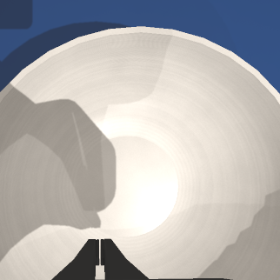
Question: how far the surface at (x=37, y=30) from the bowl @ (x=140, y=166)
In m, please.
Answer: 0.129 meters

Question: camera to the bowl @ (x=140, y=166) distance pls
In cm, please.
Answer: 17.4 centimeters

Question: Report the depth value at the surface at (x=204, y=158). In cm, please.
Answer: 17.7 centimeters

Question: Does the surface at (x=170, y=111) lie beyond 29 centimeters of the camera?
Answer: no

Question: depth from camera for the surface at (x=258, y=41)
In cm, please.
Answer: 19.4 centimeters

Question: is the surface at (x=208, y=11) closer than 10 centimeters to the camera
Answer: no

